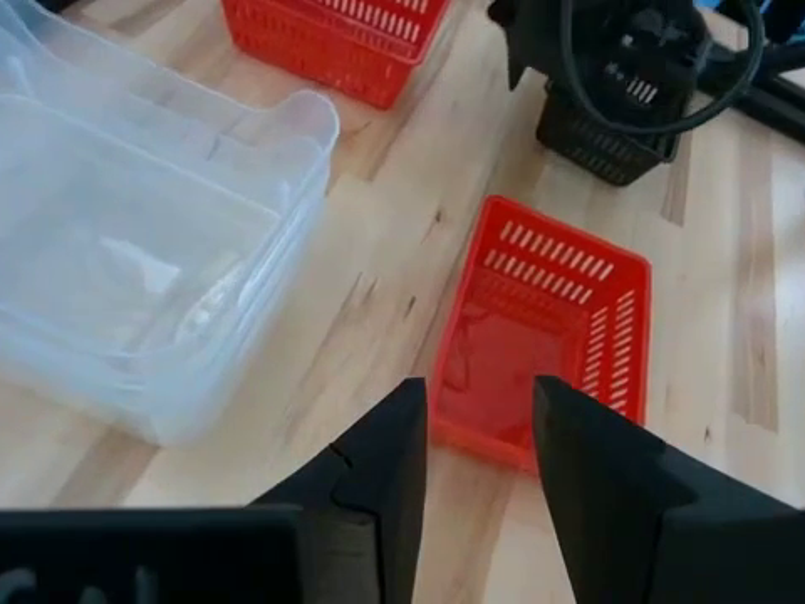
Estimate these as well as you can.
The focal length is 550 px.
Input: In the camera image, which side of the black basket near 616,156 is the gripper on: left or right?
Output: Left.
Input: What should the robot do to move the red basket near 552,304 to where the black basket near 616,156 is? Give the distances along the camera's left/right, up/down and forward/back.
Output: 63 millimeters to the right / 117 millimeters up / 54 millimeters forward.
